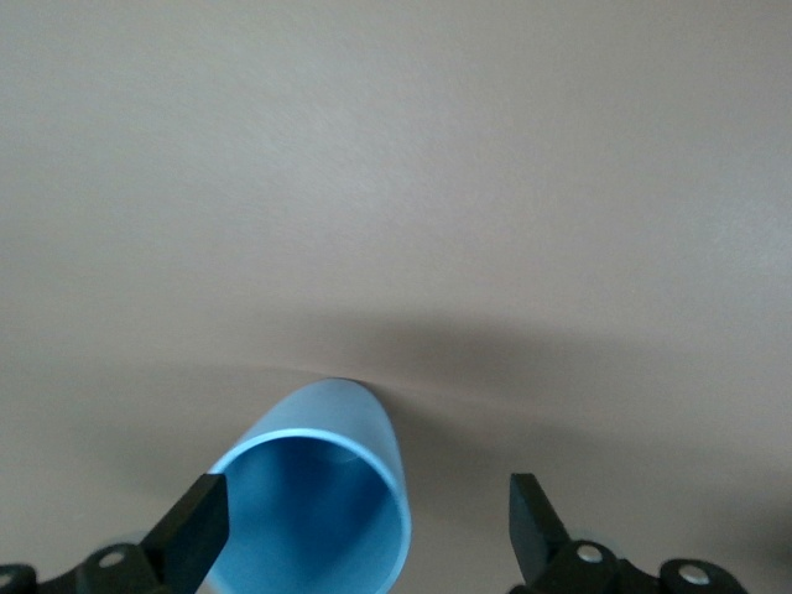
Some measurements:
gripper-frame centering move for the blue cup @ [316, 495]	left: 0.03 meters; down: 0.05 meters
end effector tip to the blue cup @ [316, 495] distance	0.10 meters
